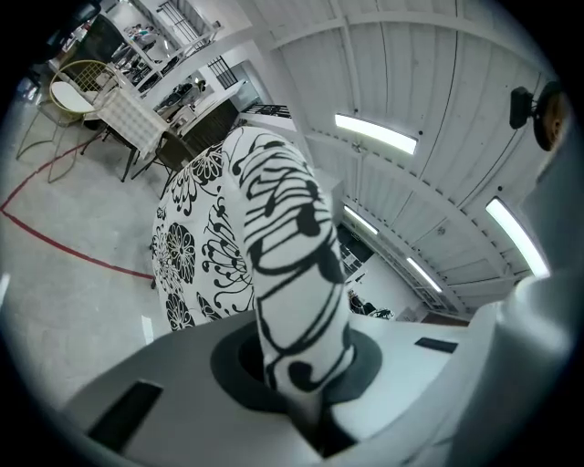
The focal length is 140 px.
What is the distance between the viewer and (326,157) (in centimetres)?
329.8

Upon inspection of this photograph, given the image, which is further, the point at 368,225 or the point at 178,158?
the point at 368,225

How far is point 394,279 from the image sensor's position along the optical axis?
418.2 centimetres

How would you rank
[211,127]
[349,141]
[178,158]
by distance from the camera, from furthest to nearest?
[211,127]
[349,141]
[178,158]

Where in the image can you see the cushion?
(274, 237)

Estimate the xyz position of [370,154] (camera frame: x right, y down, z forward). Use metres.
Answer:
(1.405, -1.341, 2.034)

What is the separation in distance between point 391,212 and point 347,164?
152.7 centimetres

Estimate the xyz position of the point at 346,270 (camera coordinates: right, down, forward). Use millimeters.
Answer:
(2156, 1546, 5024)

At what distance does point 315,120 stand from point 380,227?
3.19 meters

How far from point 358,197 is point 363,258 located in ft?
8.57

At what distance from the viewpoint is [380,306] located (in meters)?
4.05

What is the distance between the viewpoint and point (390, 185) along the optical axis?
223.5 centimetres

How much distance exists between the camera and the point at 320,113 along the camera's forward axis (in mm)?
2183

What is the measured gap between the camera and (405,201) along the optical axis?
213.0 cm

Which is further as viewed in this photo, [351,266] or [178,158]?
[351,266]

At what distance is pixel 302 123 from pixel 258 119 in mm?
2773

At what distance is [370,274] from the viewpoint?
459.3 centimetres

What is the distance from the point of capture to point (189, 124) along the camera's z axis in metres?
2.63
